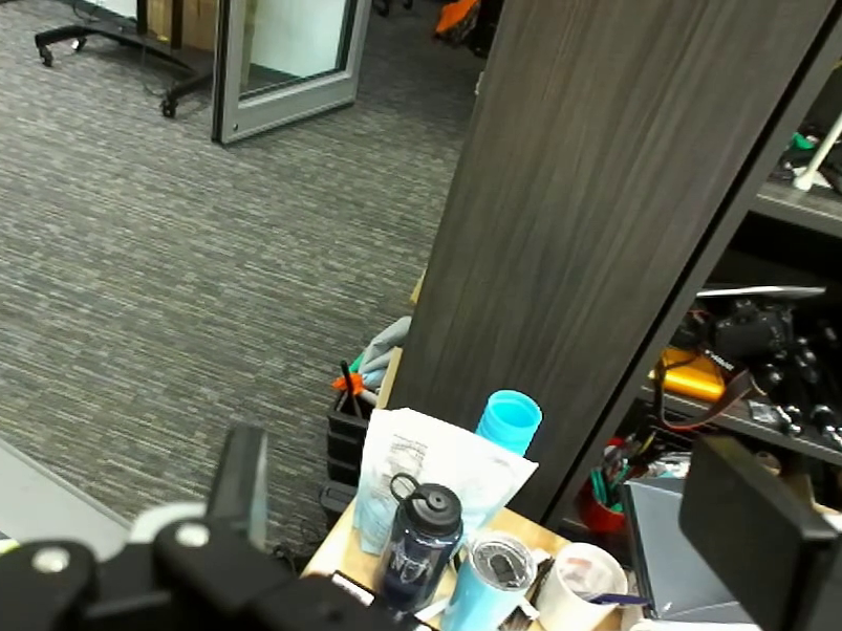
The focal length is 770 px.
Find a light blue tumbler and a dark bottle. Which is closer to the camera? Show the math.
Light blue tumbler: pixel (509, 422), depth ≈ 117.2 cm
Dark bottle: pixel (425, 530), depth ≈ 100.5 cm
Depths: 100.5 < 117.2
Answer: dark bottle
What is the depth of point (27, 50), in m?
4.56
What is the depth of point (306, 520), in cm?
234.8
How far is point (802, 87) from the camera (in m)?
0.96
